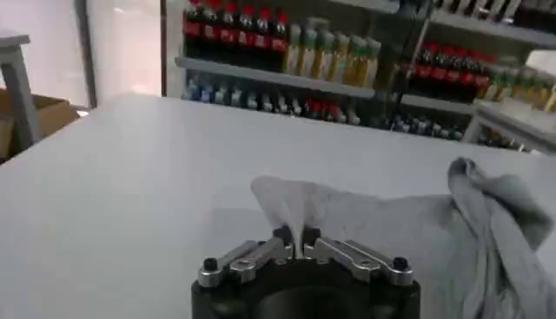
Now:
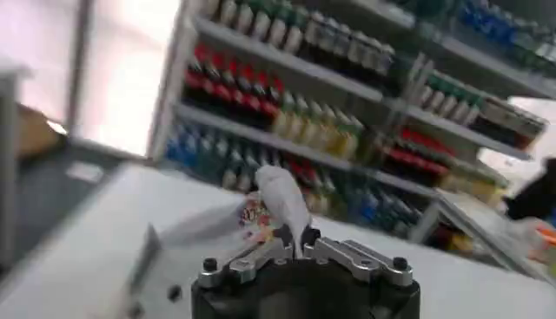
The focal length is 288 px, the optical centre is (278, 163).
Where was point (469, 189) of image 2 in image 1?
[515, 98]
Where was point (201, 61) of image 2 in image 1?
[198, 7]
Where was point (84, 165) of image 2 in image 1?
hidden
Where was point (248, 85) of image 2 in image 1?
[250, 23]
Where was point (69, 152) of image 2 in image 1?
hidden
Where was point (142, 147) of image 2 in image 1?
hidden
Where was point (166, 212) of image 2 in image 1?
[164, 126]
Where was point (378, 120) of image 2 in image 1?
[398, 35]
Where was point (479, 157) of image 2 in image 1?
[526, 61]
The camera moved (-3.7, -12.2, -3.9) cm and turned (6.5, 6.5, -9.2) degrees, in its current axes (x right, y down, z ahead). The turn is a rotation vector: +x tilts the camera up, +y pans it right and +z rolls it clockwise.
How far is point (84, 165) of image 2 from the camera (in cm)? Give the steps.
Match in image 1: hidden, so can't triangulate
Depth by eye ≈ 175.4 cm
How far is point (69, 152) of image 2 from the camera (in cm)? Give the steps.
Match in image 1: hidden, so can't triangulate
Depth by eye ≈ 179.3 cm
